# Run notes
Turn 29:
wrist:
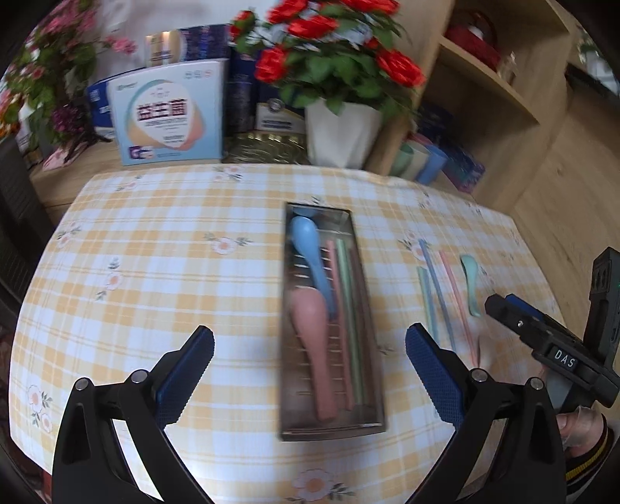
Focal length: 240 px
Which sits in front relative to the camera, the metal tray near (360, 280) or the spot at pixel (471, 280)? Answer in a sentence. Between the metal tray near (360, 280) and the spot at pixel (471, 280), the lens is nearest to the metal tray near (360, 280).
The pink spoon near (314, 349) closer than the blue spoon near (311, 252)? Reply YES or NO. YES.
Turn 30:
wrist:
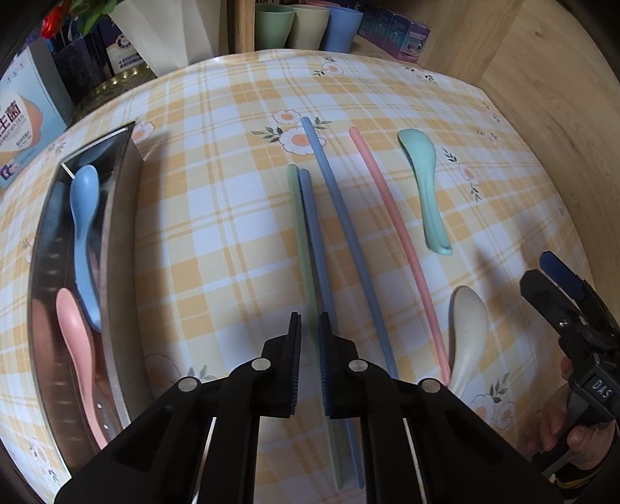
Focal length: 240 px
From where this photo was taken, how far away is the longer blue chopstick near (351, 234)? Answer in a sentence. Seen from the camera, the longer blue chopstick near (351, 234) lies at a depth of 15.7 cm.
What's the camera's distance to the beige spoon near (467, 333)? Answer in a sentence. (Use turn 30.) Seen from the camera, the beige spoon near (467, 333) lies at a depth of 13.4 cm.
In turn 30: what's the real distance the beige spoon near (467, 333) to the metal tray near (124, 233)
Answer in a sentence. From the beige spoon near (467, 333) to the metal tray near (124, 233) it is 24.1 cm.
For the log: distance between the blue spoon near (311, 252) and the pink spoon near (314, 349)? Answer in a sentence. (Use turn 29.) As the crow flies, the blue spoon near (311, 252) to the pink spoon near (314, 349) is 12.8 cm.
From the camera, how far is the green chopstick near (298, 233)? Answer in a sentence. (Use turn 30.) Measured from the camera, the green chopstick near (298, 233) is 15.3 cm away.
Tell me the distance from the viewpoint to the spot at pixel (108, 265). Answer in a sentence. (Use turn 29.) From the lens, the spot at pixel (108, 265) is about 24.6 cm away.
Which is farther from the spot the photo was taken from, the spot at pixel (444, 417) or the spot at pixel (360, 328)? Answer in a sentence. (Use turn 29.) Of the spot at pixel (444, 417) and the spot at pixel (360, 328), the one sitting further away is the spot at pixel (360, 328).
